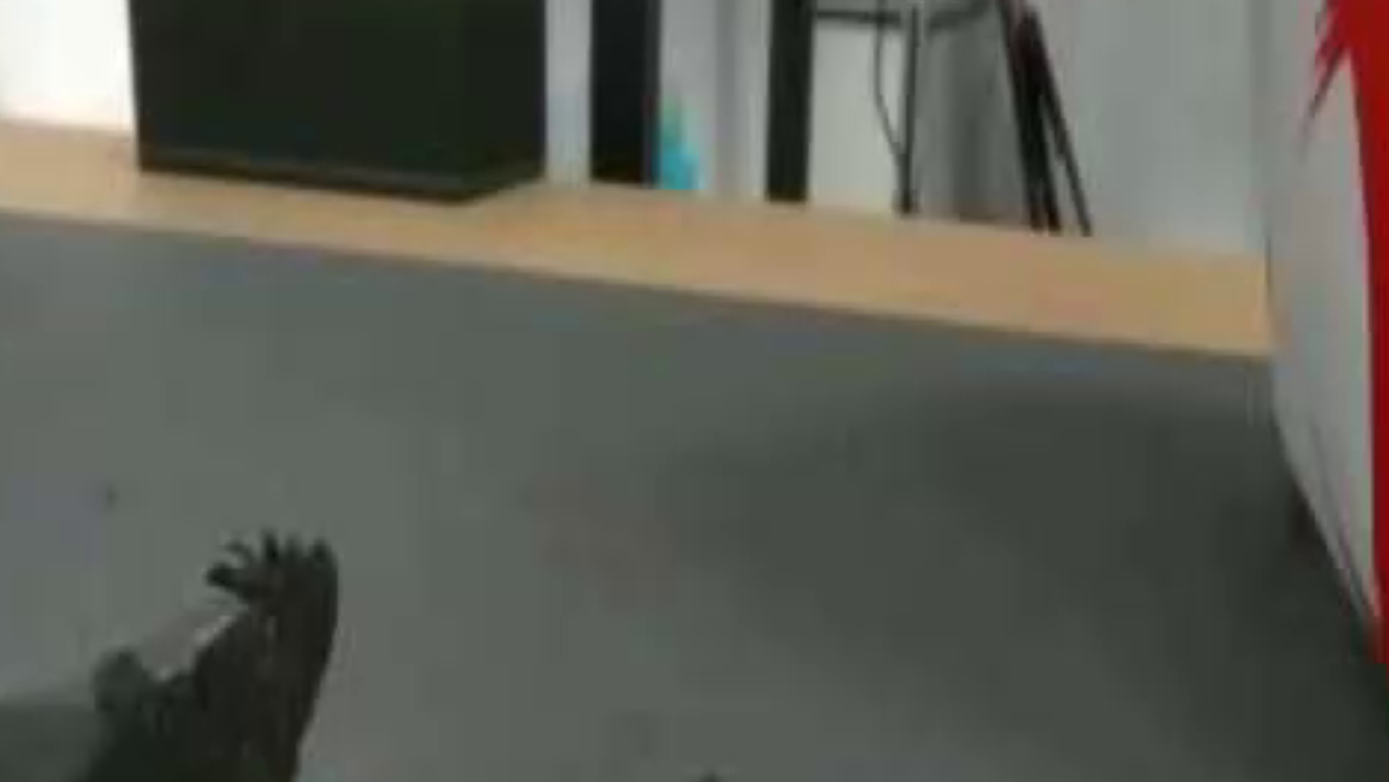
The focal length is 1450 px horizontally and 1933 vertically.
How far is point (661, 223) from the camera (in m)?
0.780
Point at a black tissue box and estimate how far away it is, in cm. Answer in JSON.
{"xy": [309, 69], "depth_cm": 78.5}
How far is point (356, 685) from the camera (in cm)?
32.0
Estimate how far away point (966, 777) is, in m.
0.302
